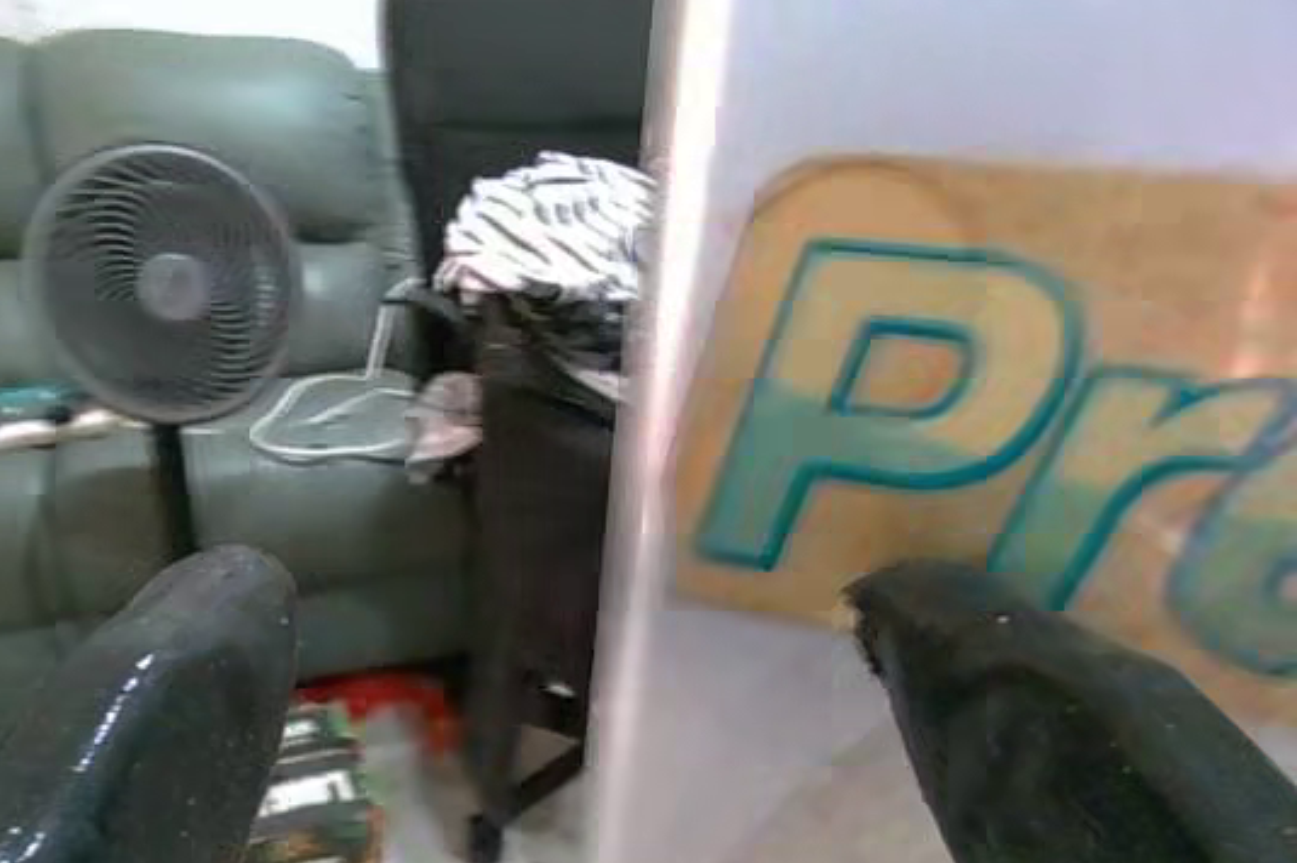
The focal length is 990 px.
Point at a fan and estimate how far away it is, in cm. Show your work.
Pixel: (163, 270)
Endpoints: (82, 388), (298, 262)
Span in the image = sqrt((298 - 82)**2 + (388 - 262)**2) = 250 px
Physical span ~ 23.0 cm
Distance from the camera = focal length * physical span / span in the image = 990 * 23.0 / 250 = 91.1 cm
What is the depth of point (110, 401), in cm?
90.6
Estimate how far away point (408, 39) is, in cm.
97.2
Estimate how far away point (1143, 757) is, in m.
0.064
